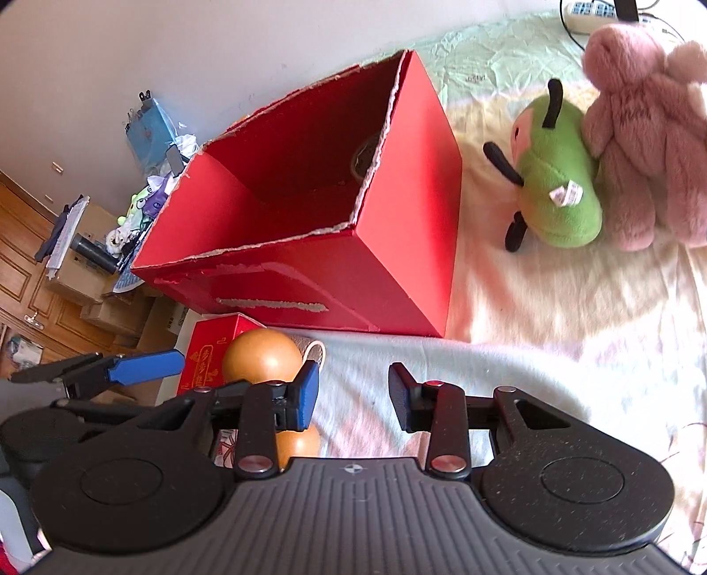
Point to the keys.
No keys in view, so I can't say.
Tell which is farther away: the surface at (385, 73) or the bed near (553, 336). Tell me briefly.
My answer is the surface at (385, 73).
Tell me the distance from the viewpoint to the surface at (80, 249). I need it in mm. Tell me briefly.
It's roughly 824 mm from the lens.
